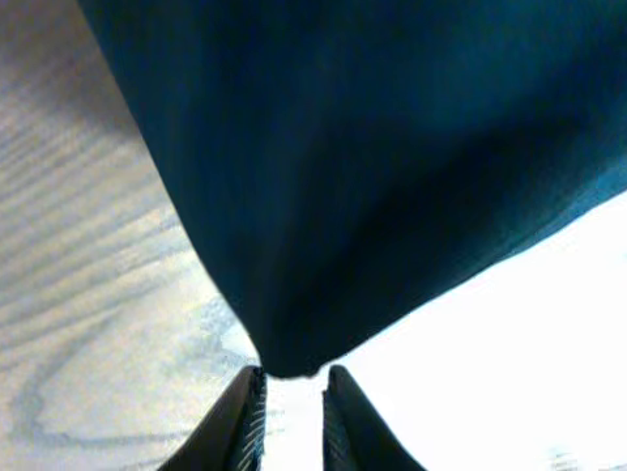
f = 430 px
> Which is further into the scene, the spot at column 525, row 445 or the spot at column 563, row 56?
The spot at column 525, row 445.
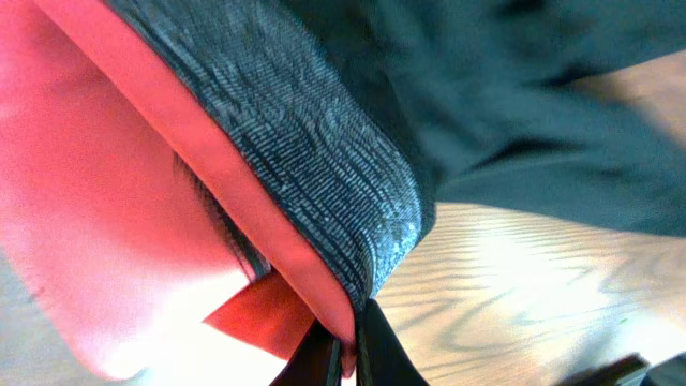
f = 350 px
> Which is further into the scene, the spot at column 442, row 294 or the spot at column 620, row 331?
The spot at column 620, row 331.
